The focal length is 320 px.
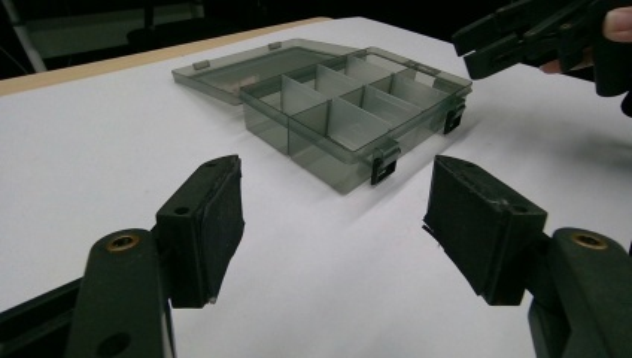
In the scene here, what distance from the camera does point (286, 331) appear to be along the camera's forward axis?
165 millimetres

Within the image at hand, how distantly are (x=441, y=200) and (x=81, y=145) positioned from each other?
297 millimetres

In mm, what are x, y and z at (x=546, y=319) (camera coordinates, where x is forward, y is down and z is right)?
(67, 30, 48)

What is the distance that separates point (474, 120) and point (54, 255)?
0.385 m

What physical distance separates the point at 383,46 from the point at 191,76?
0.320 metres

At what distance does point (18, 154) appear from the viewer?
25.8 centimetres

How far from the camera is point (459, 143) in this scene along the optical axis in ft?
1.036

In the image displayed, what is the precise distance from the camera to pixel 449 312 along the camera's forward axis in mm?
179

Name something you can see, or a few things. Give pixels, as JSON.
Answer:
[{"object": "box", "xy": [328, 127]}]

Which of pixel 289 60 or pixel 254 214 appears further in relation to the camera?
pixel 289 60

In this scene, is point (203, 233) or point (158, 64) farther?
point (158, 64)

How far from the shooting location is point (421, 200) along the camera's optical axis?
249 millimetres

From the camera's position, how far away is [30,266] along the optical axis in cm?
18.3

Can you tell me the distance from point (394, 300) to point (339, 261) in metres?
0.039

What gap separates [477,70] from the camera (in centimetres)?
28.3

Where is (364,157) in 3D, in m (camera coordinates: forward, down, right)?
(0.226, -0.015, 0.034)

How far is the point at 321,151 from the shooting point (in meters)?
0.244

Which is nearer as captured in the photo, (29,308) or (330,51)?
(29,308)
